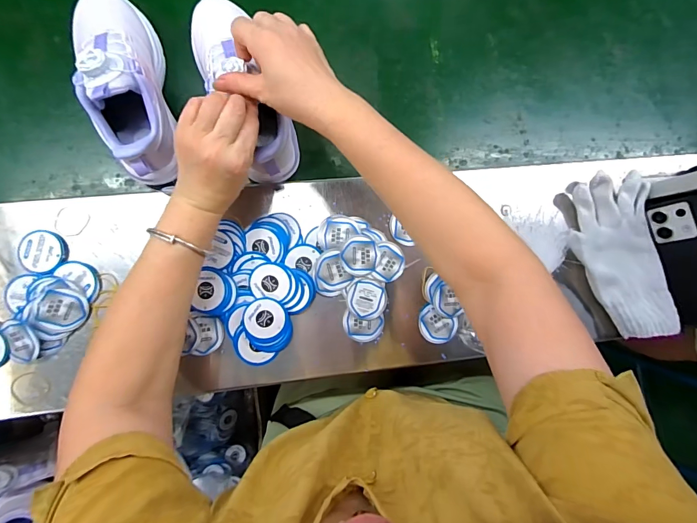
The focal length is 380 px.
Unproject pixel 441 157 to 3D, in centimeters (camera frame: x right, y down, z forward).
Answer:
(12.6, -14.1, 51.1)

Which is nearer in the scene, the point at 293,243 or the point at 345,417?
the point at 345,417

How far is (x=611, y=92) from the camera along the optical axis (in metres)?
0.527

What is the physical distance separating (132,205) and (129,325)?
6.82 inches

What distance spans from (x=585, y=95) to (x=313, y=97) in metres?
0.424

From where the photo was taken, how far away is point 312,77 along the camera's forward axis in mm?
325

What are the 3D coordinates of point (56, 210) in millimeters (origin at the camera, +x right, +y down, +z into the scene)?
(-327, -58, 432)

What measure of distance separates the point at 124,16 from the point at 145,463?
1.479 ft

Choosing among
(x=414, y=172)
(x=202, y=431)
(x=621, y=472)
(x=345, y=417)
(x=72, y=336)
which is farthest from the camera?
(x=202, y=431)

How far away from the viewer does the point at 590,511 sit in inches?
7.35

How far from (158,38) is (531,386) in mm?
540

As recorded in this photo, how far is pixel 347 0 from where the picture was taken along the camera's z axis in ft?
1.628

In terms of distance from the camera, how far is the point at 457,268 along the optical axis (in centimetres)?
31.9

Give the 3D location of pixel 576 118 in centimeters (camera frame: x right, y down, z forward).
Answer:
(31.9, -20.0, 52.2)

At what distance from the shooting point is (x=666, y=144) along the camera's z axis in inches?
21.11

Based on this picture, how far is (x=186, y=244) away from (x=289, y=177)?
0.160 metres

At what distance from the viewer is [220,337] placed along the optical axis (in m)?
0.440

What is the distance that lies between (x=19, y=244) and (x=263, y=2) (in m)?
0.404

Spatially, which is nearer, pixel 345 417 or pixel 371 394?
pixel 345 417

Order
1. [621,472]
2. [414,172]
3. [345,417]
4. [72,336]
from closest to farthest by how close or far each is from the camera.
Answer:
[621,472]
[414,172]
[345,417]
[72,336]

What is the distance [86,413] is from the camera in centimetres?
30.7

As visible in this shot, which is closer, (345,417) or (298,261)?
(345,417)

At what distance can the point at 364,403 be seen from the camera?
1.372 feet
